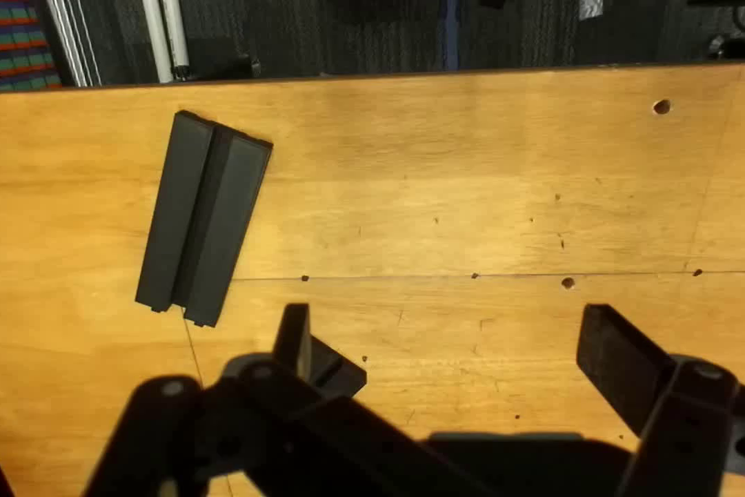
**Question:** Quick one: is the grooved black bar seen at 191,130 under 15 mm wide?
[A] No
[B] Yes
**Answer:** [A]

**Question:** the depth at the grooved black bar seen at 191,130?
[A] 323 mm
[B] 560 mm
**Answer:** [A]

